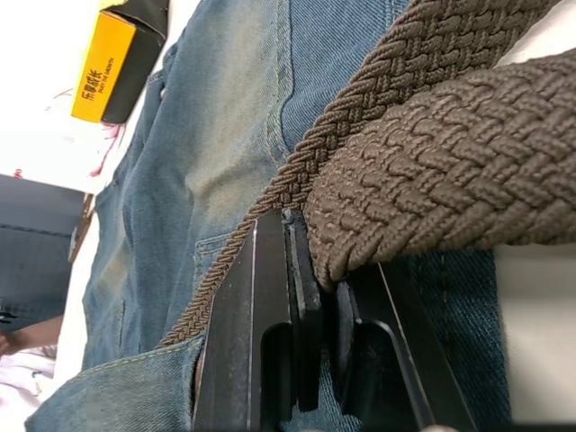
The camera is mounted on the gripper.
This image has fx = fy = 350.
Input: Find the depth of the surface at (499,352).
Output: 0.075 m.
Input: How far into the scene is the surface at (376,58), counting from the camera?
Output: 0.079 m.
Input: Work out whether the surface at (518,286) or the surface at (35,139) is the more distant one.
Output: The surface at (35,139).
Input: Who's farther from the camera here, the surface at (105,276) or the surface at (231,29)?
Output: The surface at (105,276).
Input: Does the surface at (114,66) lie beyond 0.8 m of the camera? (Y/N)
Output: N.
Input: Estimate the true distance between the surface at (518,286) and the surface at (105,276).
Output: 0.408 m.
Input: How far is the surface at (499,352) away from the surface at (114,66)?
Output: 0.521 m.
